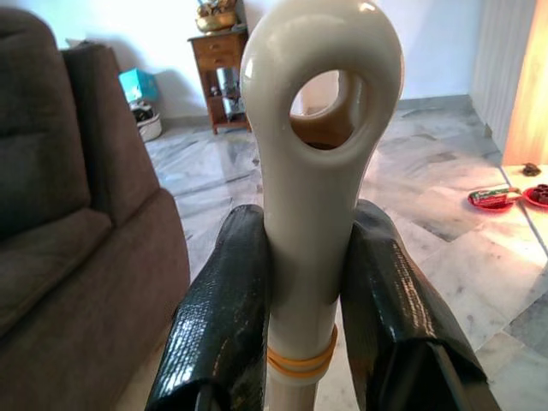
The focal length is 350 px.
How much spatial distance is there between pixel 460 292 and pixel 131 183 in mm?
996

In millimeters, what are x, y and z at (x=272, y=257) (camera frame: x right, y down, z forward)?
(-1, 12, 79)

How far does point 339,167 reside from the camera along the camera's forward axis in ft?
0.222

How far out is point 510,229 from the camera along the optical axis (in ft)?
4.150

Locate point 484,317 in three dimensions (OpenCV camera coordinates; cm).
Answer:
(58.7, 31.4, 98.0)

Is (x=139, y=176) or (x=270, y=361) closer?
(x=270, y=361)

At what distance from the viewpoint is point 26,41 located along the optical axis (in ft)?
2.275

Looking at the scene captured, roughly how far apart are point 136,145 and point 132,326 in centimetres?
44.2

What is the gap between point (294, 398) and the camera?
0.117 m

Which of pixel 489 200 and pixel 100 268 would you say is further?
pixel 489 200

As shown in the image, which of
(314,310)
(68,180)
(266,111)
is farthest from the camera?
(68,180)

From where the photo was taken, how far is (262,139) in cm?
6.7

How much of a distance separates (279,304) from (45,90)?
2.695 ft

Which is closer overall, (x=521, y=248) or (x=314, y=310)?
(x=314, y=310)

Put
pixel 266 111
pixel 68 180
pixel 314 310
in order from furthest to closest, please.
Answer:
1. pixel 68 180
2. pixel 314 310
3. pixel 266 111

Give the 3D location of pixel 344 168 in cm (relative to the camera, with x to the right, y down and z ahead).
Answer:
(1.3, -0.7, 6.8)

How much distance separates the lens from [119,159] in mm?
803

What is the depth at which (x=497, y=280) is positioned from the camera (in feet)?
3.555

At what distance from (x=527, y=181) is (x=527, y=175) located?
5.2 cm

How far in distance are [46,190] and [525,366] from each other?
116.4cm

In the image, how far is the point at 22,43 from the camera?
691 mm

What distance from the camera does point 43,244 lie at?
71.8 cm

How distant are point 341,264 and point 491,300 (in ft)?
3.776
